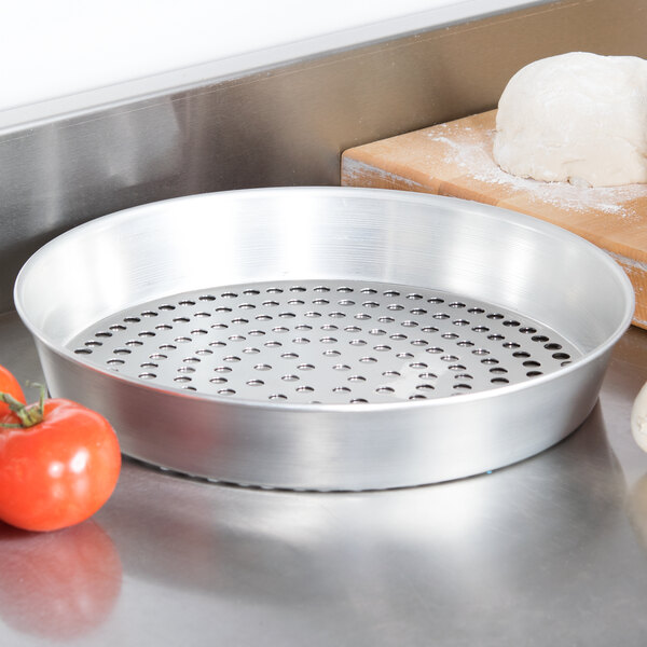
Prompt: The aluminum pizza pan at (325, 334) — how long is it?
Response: 33.0 centimetres.

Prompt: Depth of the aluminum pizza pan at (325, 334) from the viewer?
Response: 94.8 centimetres.

